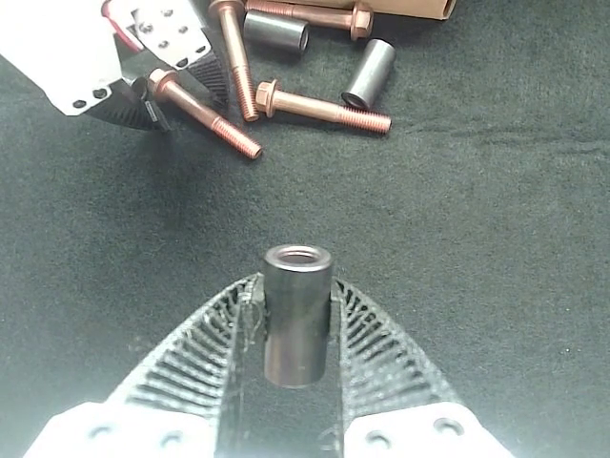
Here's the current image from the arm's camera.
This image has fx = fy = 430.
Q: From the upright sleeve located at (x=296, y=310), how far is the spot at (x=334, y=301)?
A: ~0.011 meters
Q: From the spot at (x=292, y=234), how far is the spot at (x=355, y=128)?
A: ~0.070 meters
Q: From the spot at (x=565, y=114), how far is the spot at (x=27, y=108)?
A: ~0.321 meters
